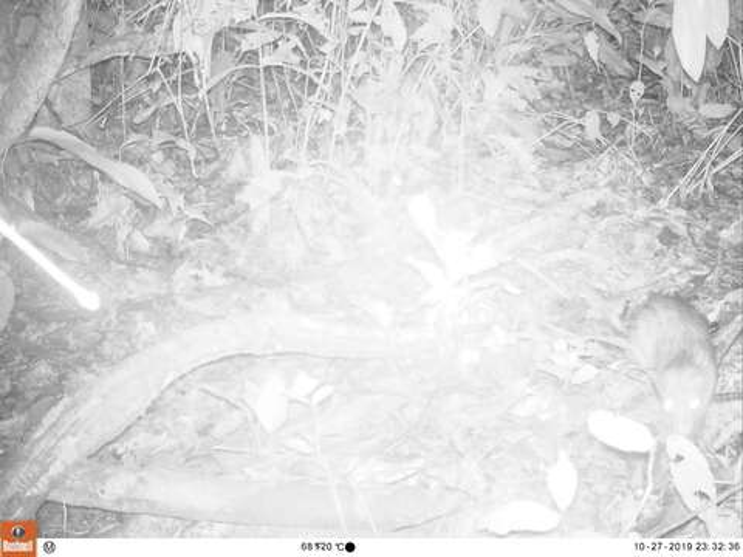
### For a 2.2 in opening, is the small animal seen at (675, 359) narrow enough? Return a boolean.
false

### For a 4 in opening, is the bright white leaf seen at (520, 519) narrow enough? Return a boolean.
true

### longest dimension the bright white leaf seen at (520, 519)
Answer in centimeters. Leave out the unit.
11.7

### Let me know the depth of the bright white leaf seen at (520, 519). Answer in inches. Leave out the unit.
60.1

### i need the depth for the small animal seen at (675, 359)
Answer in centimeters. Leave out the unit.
170.4

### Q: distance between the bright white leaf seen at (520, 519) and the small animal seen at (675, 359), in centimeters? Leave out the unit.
38.8

